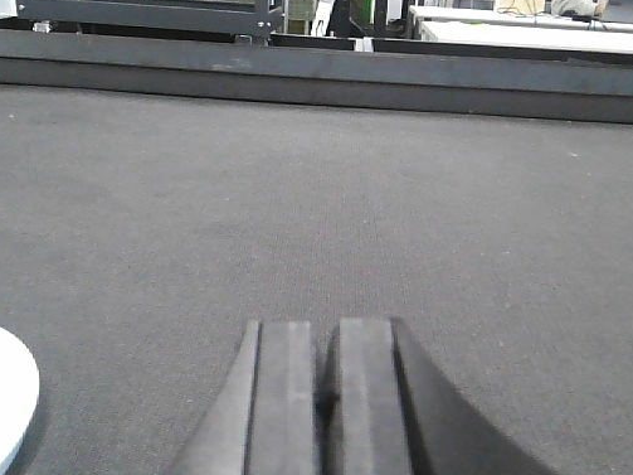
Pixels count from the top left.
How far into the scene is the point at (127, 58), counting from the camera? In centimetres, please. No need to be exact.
94 centimetres or so.
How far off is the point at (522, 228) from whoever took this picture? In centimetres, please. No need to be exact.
The point at (522, 228) sits about 59 centimetres away.
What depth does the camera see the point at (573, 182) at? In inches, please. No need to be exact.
I'd say 29 inches.
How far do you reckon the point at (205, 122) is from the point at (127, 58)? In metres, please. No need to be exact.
Just about 0.18 metres.
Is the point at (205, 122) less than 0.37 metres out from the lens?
no
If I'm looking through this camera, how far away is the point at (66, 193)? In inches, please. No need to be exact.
Looks like 24 inches.
